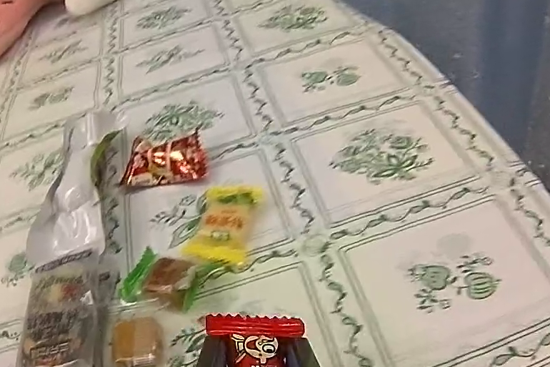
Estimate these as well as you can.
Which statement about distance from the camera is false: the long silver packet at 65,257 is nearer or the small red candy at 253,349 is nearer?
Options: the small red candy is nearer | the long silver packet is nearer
the long silver packet is nearer
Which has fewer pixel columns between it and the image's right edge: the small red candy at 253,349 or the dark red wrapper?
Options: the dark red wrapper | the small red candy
the small red candy
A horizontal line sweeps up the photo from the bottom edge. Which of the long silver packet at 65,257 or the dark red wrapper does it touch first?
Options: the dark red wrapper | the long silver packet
the long silver packet
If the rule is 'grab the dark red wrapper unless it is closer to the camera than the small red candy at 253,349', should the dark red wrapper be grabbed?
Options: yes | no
yes
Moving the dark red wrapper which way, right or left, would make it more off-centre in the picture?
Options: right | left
left
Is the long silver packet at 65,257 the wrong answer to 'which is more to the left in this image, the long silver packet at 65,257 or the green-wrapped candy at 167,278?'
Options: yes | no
no
